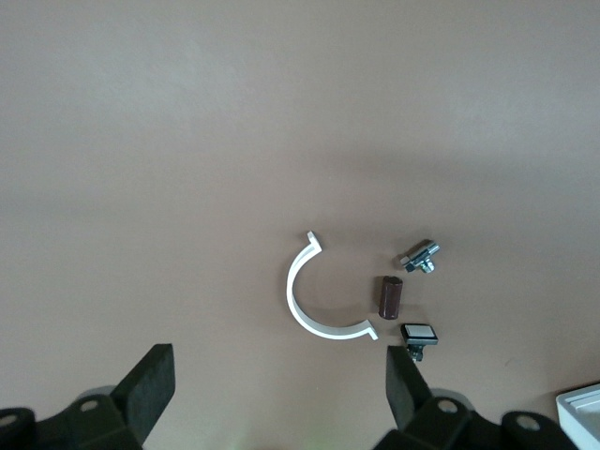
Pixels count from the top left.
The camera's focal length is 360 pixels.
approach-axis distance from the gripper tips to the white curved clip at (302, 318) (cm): 38.5
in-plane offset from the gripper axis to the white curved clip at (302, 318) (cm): right: 0.9, down: 10.9
